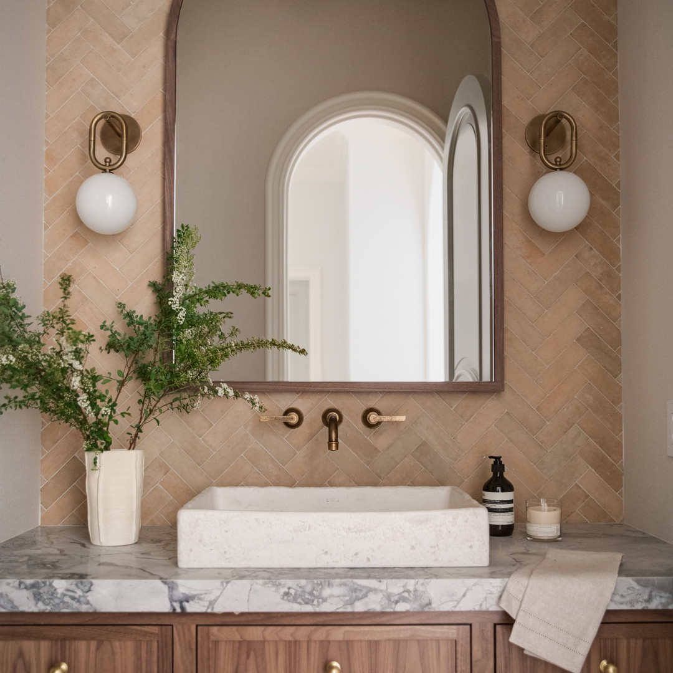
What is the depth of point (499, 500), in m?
1.636
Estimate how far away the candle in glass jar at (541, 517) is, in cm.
158.9
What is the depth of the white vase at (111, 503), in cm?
155.6
